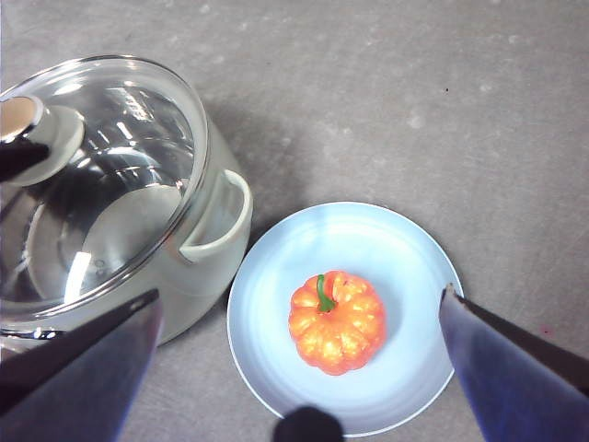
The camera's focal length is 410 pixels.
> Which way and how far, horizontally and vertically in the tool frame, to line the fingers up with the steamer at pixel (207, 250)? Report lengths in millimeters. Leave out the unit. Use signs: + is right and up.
-65, -51
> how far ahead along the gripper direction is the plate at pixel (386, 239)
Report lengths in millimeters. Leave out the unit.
241
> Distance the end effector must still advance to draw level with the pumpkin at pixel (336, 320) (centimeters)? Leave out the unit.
15.0
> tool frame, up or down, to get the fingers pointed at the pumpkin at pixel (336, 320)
down
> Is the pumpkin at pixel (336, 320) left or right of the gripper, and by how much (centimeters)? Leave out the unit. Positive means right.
2.7
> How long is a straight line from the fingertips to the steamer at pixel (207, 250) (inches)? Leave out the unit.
6.6
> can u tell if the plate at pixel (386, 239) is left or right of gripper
right
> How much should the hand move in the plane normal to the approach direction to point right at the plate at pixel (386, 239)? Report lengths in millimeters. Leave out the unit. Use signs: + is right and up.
81, -86
